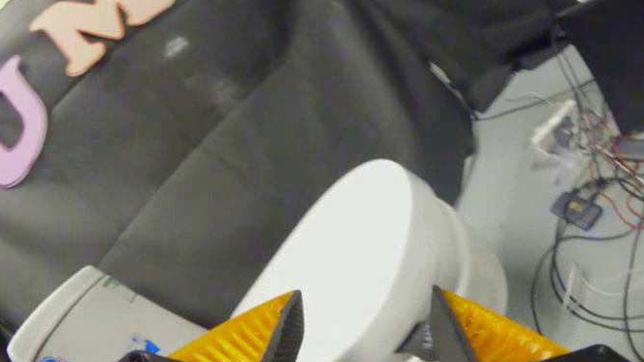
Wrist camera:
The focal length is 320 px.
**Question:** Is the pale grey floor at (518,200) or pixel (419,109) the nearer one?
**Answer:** pale grey floor at (518,200)

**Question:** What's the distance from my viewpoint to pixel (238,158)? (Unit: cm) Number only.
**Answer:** 74.9

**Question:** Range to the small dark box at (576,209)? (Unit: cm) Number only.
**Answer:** 44.6

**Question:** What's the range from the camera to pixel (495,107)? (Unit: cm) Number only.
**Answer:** 97.8

